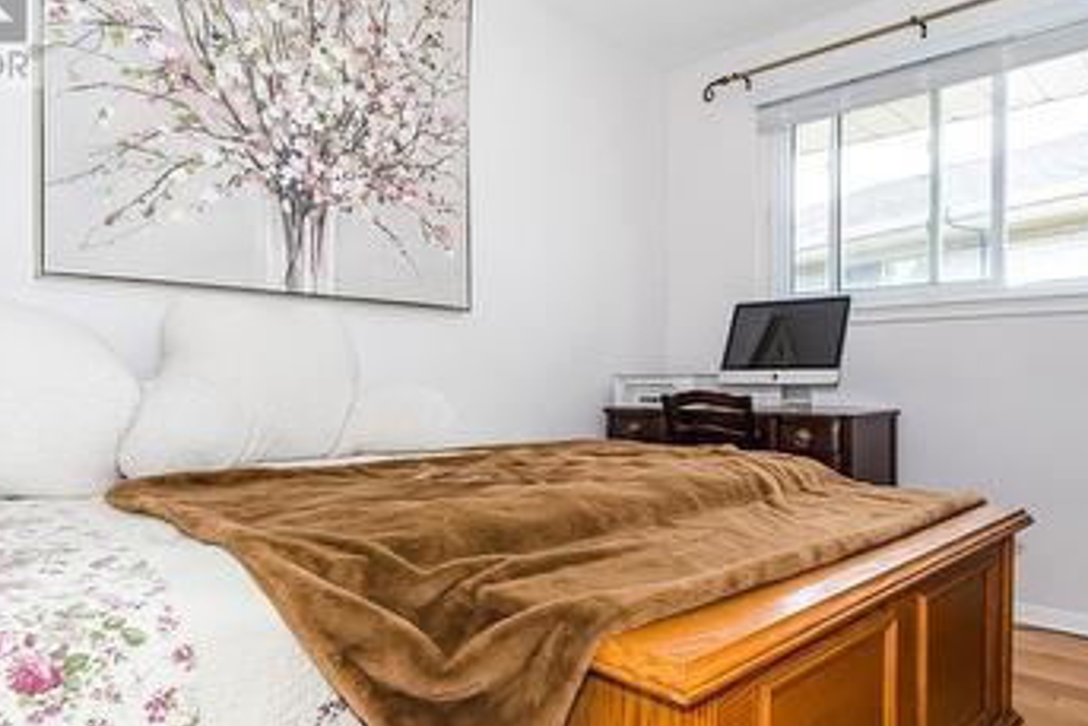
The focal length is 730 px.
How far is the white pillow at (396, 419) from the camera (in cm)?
226.6
